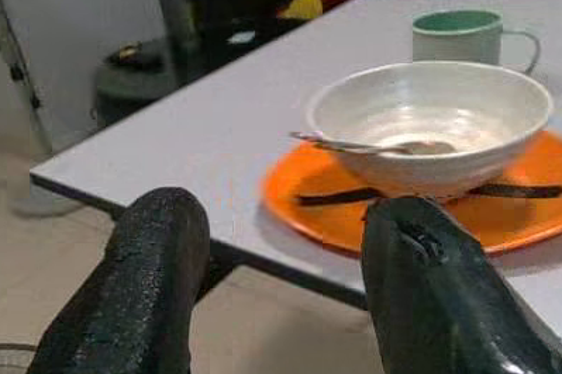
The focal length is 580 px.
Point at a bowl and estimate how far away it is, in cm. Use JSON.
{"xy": [483, 108], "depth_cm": 43.4}
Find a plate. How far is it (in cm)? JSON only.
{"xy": [506, 224], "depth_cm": 37.4}
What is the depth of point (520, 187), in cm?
40.2
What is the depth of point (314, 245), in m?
0.394
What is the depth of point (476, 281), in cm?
6.8
